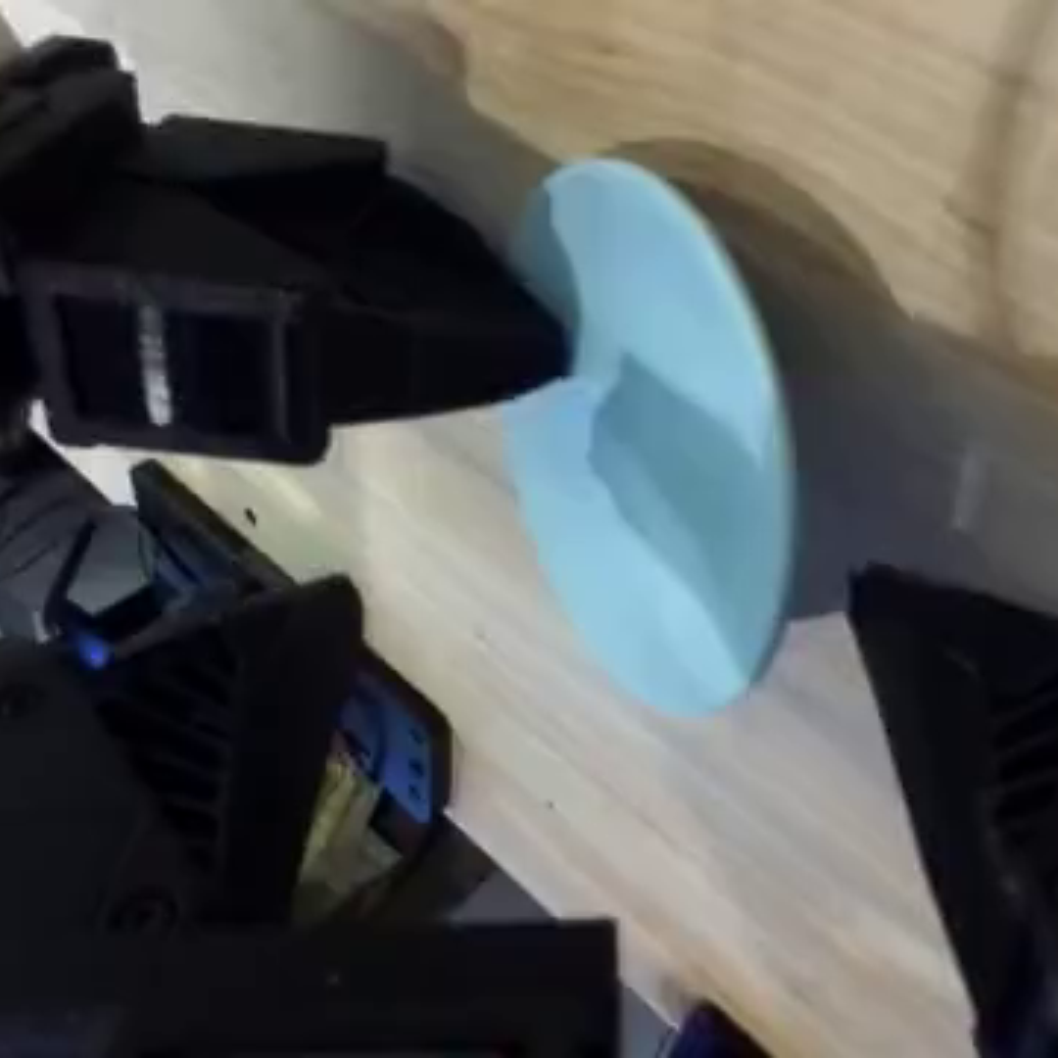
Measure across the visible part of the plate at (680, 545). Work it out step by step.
Actual size: about 11.1 cm
Edge pixels: (581, 159), (710, 708)
Size in pixels = sqrt((710 - 581)^2 + (708 - 159)^2) = 564 px
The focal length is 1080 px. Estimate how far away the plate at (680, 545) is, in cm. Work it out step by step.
Distance from the camera = focal length * actual size / size in pixels = 1080 * 11.1 / 564 = 21.3 cm
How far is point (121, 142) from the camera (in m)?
0.23
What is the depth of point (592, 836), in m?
0.37
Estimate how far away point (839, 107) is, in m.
0.18
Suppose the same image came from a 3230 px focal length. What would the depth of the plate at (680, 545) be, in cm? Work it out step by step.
Distance from the camera = focal length * actual size / size in pixels = 3230 * 11.1 / 564 = 63.6 cm
